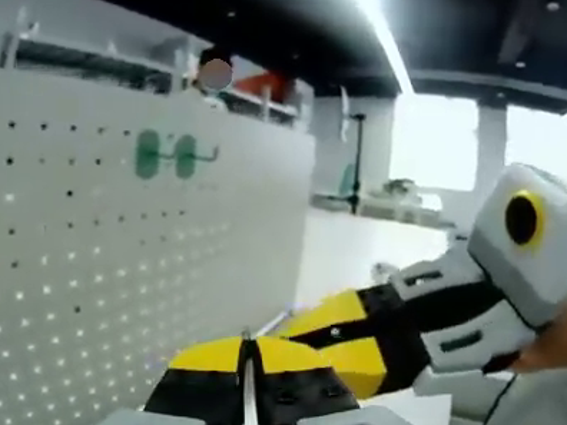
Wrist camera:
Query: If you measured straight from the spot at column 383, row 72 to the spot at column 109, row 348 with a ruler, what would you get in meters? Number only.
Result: 5.21
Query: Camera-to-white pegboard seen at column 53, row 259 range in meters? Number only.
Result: 0.19
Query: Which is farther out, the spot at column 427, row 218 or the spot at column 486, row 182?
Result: spot at column 486, row 182
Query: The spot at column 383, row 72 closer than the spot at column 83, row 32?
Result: No
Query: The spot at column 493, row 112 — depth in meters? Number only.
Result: 4.16
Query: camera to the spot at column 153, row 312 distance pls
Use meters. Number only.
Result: 0.30
